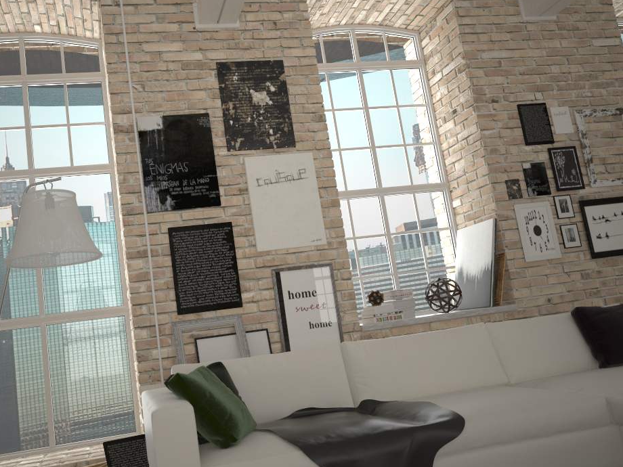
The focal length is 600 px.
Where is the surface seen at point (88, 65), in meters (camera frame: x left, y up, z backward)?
(2.04, 1.55, -5.33)

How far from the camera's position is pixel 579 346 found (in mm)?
3891

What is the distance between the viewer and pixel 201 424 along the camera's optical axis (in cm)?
261

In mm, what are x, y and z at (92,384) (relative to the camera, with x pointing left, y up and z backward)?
(1821, -1259, -4868)

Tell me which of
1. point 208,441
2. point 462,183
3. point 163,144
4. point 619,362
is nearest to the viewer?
point 208,441

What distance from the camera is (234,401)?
2836 mm

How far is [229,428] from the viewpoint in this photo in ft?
8.52

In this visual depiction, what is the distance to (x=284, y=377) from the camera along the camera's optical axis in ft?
11.0

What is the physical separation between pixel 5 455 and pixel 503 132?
5.06m

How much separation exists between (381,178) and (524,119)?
137cm

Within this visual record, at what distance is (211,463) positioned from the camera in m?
2.43

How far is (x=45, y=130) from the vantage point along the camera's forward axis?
511cm

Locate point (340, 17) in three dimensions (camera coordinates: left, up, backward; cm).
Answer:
(-28, 212, -598)

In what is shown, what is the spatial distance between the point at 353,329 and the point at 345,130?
2.09m

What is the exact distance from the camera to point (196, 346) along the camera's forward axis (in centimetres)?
448

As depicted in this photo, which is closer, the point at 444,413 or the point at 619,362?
the point at 444,413

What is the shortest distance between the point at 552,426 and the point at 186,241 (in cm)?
279

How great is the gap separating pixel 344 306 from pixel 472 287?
1.37m

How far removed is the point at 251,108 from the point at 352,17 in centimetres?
177

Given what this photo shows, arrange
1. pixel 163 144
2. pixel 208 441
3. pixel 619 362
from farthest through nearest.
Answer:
pixel 163 144, pixel 619 362, pixel 208 441

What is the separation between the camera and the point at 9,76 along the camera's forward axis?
5075mm

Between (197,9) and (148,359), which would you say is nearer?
(148,359)

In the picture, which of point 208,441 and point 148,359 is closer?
point 208,441
